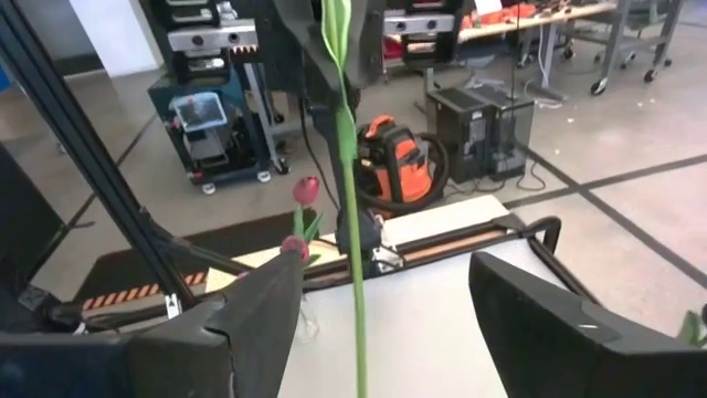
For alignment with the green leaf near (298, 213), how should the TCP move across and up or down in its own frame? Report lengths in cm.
9.7 centimetres to the left / 15.4 centimetres down.
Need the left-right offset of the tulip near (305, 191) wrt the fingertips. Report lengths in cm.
8.5 centimetres to the left.
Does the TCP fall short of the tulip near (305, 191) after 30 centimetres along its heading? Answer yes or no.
Yes.
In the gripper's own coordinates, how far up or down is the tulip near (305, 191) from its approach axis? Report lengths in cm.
11.8 centimetres down.
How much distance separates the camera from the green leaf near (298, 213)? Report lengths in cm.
Around 54.6 centimetres.
